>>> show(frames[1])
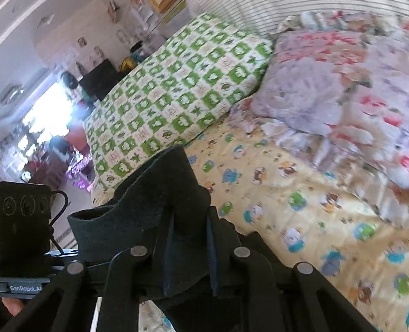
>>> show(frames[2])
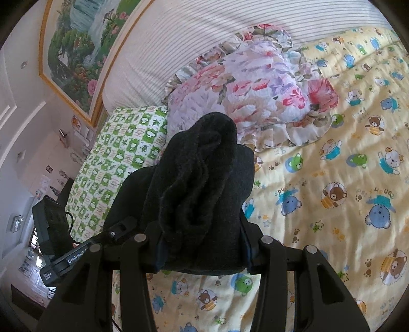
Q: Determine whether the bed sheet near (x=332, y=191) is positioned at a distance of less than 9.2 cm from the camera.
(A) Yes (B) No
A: B
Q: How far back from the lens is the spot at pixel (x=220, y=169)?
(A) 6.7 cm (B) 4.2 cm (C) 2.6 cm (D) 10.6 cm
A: D
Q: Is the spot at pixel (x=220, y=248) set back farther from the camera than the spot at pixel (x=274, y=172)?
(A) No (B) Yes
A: A
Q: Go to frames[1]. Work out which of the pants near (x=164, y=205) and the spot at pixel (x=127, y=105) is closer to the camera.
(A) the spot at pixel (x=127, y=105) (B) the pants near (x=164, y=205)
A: B
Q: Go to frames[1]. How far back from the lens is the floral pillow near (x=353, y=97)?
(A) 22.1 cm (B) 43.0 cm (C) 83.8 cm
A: A
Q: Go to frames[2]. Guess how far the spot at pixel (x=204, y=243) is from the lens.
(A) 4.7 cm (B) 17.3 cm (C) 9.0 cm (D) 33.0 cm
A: C
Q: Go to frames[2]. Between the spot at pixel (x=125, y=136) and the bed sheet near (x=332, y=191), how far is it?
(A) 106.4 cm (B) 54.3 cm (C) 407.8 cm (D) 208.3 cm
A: B
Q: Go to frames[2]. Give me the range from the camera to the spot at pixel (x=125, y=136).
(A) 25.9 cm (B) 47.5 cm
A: B
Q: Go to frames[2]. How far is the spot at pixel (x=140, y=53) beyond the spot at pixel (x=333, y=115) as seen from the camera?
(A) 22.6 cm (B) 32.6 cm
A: A
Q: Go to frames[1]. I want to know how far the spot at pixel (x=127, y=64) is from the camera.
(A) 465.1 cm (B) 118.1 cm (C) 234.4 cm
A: C
